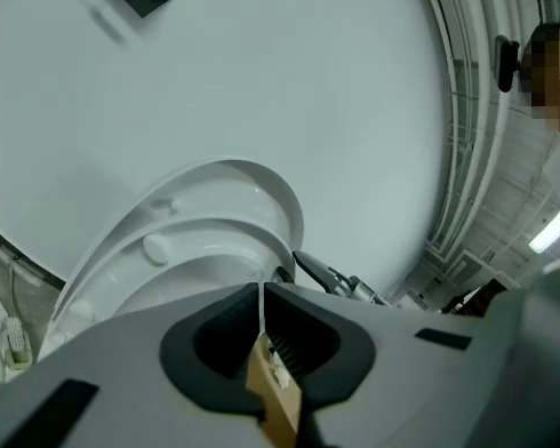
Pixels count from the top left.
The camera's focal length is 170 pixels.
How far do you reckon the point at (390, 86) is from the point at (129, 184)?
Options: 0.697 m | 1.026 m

1.026 m

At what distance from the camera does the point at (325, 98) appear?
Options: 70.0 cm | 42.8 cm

42.8 cm

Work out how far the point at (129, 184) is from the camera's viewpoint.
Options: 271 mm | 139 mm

271 mm

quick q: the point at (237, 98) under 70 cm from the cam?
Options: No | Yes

Yes

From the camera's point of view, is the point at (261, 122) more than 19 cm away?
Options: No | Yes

Yes

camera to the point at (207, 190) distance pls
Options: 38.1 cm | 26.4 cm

26.4 cm

